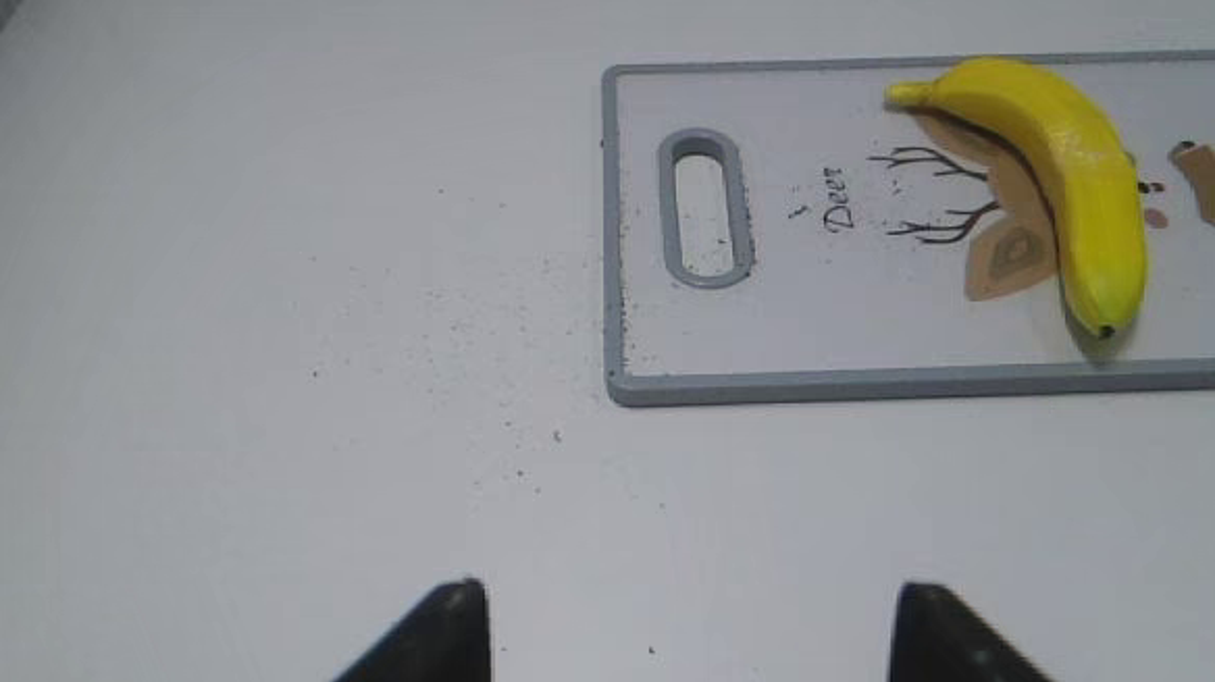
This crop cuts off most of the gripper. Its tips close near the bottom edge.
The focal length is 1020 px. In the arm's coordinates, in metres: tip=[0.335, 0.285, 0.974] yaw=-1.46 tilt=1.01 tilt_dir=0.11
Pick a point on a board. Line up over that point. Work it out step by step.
Board: pixel (833, 335)
Where the gripper would land: below the image
Offset right in the image ≈ 0.065 m
Offset up in the image ≈ 0.236 m
Image right, in the arm's axes = (cos(yaw), sin(yaw)) = (cos(-1.46), sin(-1.46)) = (0.111, -0.994)
Image up, in the arm's axes = (-sin(yaw), cos(yaw)) = (0.994, 0.111)
Move = offset right * image right + offset up * image up = 0.065 * (0.111, -0.994) + 0.236 * (0.994, 0.111) = (0.242, -0.038) m
Goal = tip + move = (0.335, 0.285) + (0.242, -0.038) = (0.577, 0.247) m
Length of the move = sqrt(0.242^2 + (-0.038)^2) = 0.245 m
Lined up to begin with (within 0.02 m)? 0.245 >= 0.02, so no
